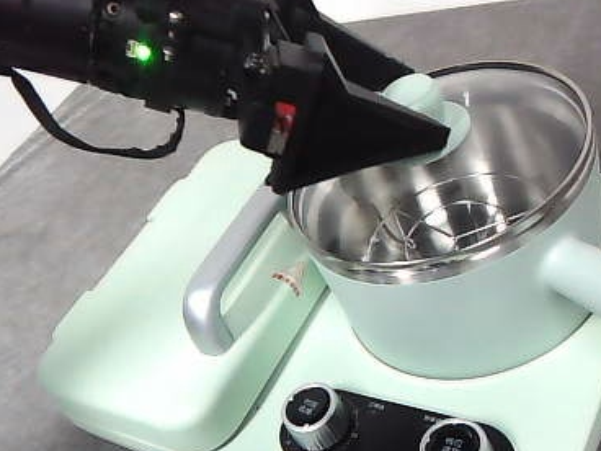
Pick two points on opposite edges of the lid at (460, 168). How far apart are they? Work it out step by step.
Actual size ≈ 15.2 cm
Opposite edges: (290, 217), (593, 131)
Apparent size = √((593 - 290)² + (217 - 131)²) = 315 px
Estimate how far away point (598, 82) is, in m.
0.599
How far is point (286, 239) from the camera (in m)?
0.463
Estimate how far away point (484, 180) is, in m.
0.402
